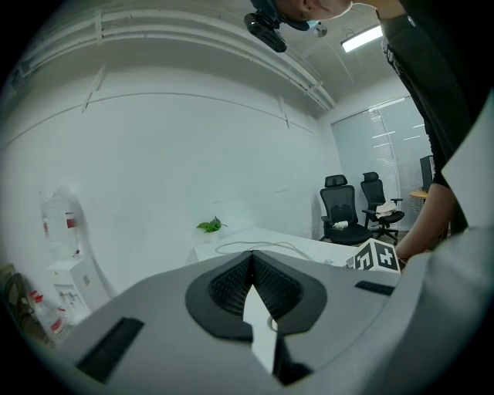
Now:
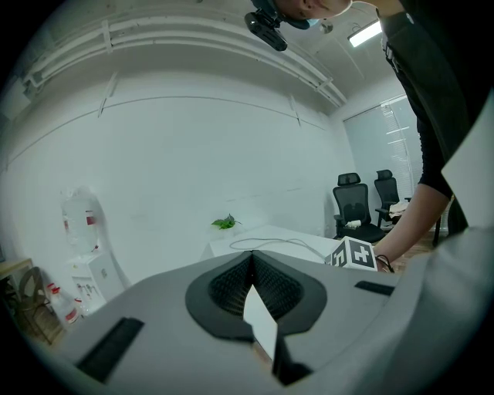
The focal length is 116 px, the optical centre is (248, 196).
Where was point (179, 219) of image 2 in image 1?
[162, 222]
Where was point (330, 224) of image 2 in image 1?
[318, 225]
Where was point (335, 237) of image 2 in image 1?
[322, 238]
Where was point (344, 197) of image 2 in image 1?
[331, 199]
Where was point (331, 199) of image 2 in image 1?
[318, 200]
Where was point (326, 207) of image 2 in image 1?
[313, 208]
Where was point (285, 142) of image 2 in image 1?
[274, 143]
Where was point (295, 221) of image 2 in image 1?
[282, 223]
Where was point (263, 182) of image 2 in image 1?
[250, 183]
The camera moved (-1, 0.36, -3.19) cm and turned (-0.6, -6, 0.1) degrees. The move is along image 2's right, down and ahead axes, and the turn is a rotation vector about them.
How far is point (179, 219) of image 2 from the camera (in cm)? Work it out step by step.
Match in image 1: (162, 222)
Lens distortion: too large to triangulate
Depth ≈ 83.7 cm
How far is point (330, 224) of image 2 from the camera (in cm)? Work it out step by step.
Match in image 1: (318, 225)
Lens distortion: too large to triangulate
Depth ≈ 182.2 cm
